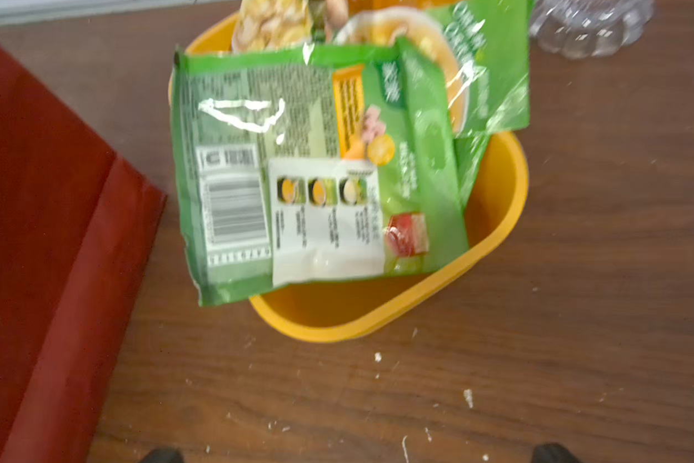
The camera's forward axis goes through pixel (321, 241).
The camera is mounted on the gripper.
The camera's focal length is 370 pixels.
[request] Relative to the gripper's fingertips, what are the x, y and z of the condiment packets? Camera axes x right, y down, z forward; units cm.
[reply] (-1.2, -8.9, 11.2)
